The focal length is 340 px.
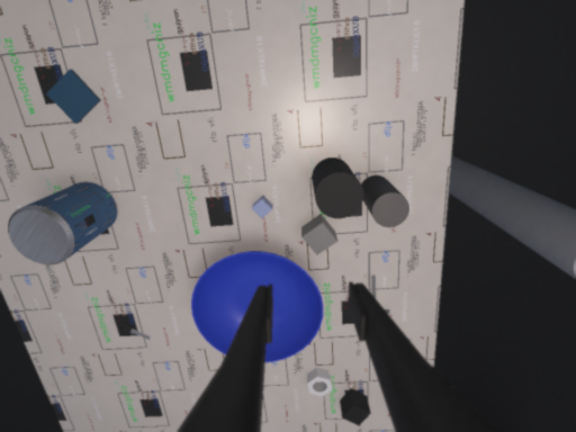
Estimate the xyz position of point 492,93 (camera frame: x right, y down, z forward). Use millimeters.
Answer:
(739, -442, 1227)

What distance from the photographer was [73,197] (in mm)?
415

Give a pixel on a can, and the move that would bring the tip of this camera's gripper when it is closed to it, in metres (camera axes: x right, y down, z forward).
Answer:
(62, 223), offset (-0.260, -0.025, 0.234)

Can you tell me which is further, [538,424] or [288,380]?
[538,424]

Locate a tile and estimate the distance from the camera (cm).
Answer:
(73,96), 42.7 cm

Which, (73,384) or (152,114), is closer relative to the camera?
(152,114)

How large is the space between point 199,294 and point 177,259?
0.066 metres

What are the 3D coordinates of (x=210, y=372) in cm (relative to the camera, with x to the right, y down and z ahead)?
(-13.4, 27.3, 59.0)

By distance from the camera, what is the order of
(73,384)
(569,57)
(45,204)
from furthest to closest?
(569,57), (73,384), (45,204)

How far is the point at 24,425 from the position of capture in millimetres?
1884

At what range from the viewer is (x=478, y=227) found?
141.0cm

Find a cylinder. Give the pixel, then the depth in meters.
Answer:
(336,188), 0.378 meters

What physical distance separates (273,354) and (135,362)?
0.830 ft

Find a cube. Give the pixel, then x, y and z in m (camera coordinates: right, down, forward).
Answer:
(262, 206), at (-0.034, -0.013, 0.458)

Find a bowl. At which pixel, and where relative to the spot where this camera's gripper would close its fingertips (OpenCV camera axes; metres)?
(234,295), offset (-0.093, 0.091, 0.385)

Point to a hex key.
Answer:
(374, 289)

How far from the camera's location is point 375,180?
0.437m

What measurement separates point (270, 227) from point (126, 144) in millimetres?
224

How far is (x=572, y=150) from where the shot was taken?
1.291 metres

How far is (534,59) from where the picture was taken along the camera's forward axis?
3.885 feet

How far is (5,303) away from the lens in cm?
159.7

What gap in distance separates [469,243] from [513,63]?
2.286 feet

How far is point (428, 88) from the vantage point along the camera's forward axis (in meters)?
0.420
